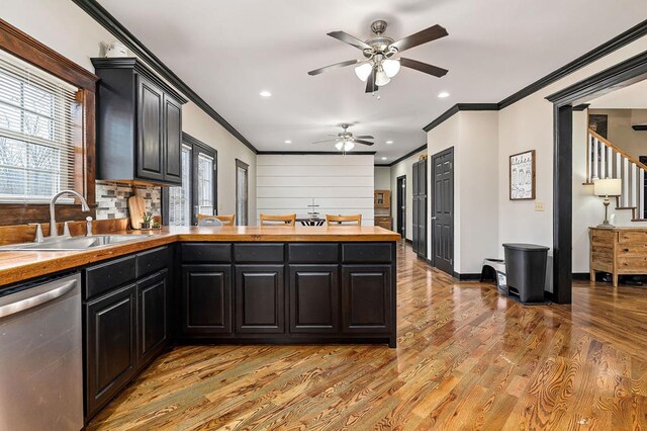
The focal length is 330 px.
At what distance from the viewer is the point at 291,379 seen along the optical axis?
2215 mm

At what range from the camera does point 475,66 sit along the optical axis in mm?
3736

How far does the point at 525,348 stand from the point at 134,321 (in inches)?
114

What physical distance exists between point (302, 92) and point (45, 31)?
2892mm

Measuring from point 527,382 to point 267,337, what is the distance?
1856 mm

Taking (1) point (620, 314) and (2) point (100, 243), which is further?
(1) point (620, 314)

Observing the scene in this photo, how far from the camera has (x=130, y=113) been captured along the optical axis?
2607mm

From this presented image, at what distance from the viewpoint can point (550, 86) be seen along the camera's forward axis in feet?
13.3

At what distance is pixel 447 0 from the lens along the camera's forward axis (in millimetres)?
2514

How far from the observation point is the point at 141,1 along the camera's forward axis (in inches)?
99.7

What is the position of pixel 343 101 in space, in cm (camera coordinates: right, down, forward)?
(29, -170, 498)

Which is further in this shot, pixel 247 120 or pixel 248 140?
pixel 248 140

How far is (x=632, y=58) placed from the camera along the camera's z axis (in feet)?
9.96

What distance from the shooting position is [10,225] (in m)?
1.92

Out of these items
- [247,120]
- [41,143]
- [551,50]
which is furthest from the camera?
[247,120]

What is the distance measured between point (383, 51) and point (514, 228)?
134 inches

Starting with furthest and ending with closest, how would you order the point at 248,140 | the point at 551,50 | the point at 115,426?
the point at 248,140 → the point at 551,50 → the point at 115,426

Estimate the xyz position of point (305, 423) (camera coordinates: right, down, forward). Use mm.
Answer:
(-94, 1105, 1776)

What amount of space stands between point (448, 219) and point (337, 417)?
14.6 ft

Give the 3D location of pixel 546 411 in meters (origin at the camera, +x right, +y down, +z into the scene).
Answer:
(1.24, 1.09, 1.86)

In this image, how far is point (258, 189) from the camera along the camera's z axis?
9.35 m

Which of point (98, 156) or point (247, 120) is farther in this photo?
point (247, 120)

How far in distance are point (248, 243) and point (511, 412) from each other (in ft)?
6.62
